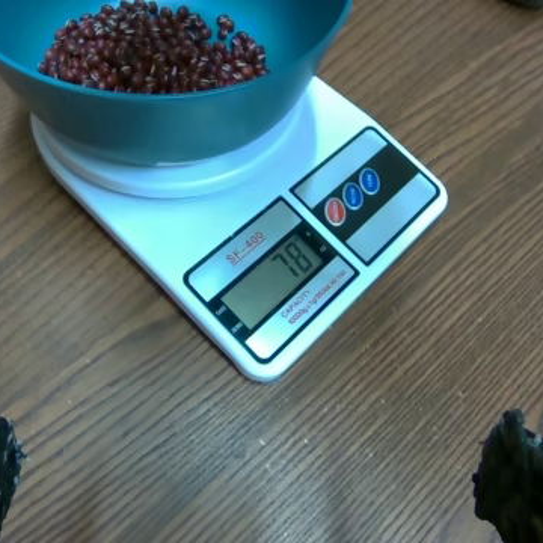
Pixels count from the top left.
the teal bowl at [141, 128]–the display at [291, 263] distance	94 millimeters.
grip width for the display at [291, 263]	20 millimeters.
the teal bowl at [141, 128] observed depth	182 millimeters.
